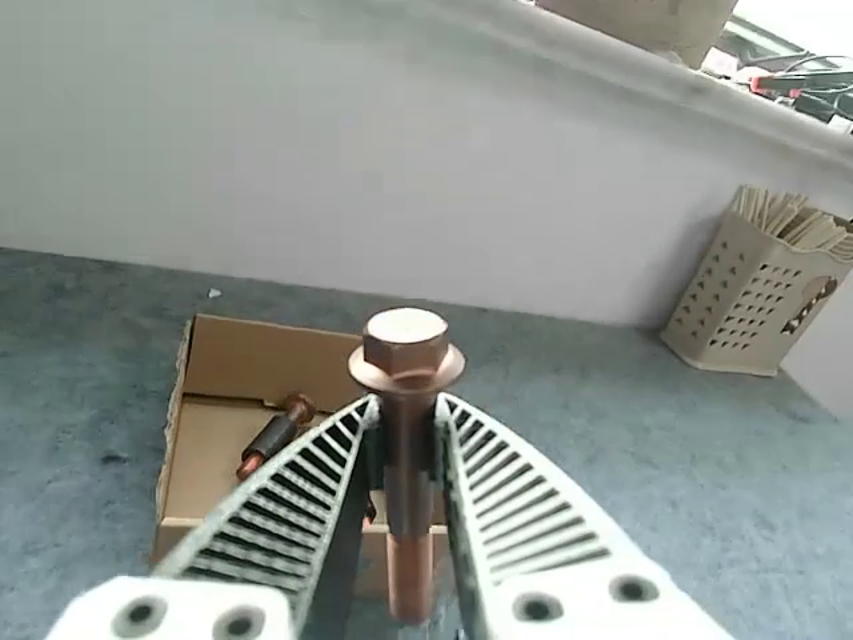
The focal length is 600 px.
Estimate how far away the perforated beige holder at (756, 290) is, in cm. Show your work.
Actual size ~ 15.3 cm
Opposite edges: (718, 370), (786, 245)
Size in pixels = sqrt((786 - 718)**2 + (370 - 245)**2) = 142 px
Distance = focal length * actual size / size in pixels = 600 * 15.3 / 142 = 64.6 cm
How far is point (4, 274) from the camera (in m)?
0.42
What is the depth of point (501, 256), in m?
0.58
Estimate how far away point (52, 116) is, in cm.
40.4
